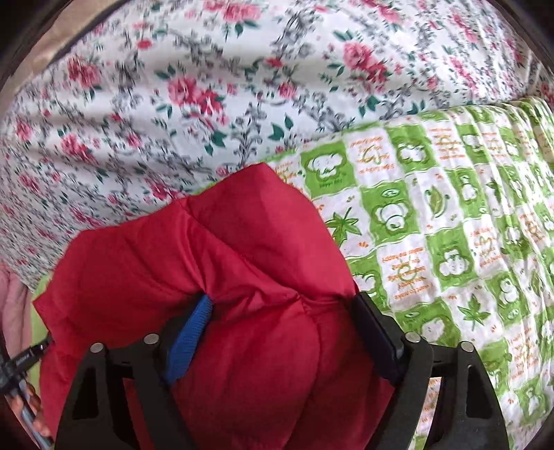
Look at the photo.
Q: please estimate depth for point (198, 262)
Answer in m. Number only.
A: 0.11
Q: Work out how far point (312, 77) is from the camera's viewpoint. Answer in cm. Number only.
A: 20
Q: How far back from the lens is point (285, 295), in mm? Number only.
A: 105
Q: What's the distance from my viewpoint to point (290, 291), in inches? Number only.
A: 4
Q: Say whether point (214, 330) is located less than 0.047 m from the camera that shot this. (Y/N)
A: N
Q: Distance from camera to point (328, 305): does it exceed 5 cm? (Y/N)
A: Y
